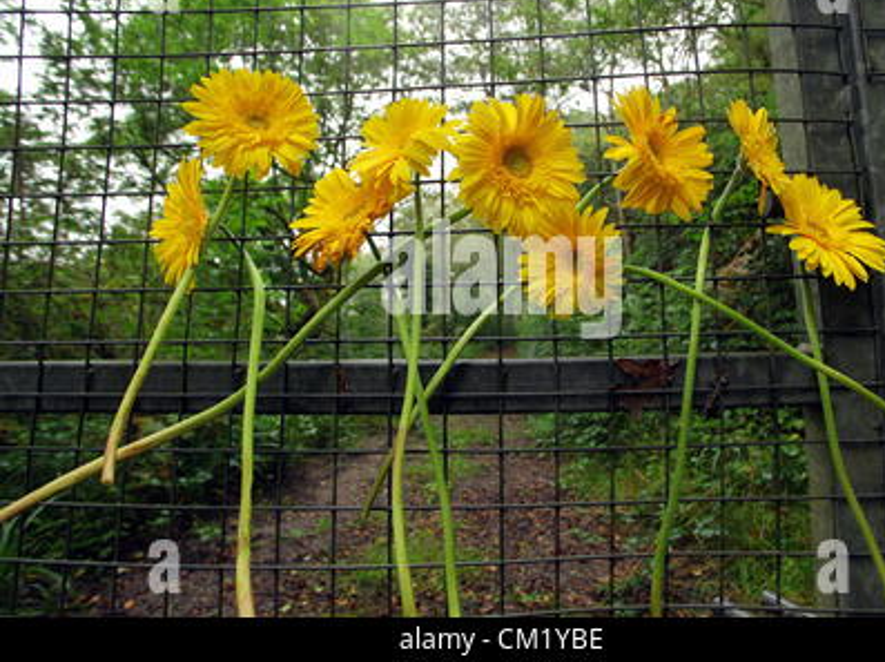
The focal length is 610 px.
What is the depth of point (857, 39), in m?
0.645
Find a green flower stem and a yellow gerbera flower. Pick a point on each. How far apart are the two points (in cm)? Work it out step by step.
Green flower stem: pixel (685, 409), depth ≈ 47.9 cm
Yellow gerbera flower: pixel (516, 166), depth ≈ 46.1 cm
Gap in the image plane ≈ 23.0 cm
Depth gap = 47.9 - 46.1 = 1.8 cm
Straight-line distance = √(gap in the image plane² + depth gap²) = √(23.0² + 1.8²) = 23.1 cm
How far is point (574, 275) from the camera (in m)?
0.471
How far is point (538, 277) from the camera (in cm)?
47.2
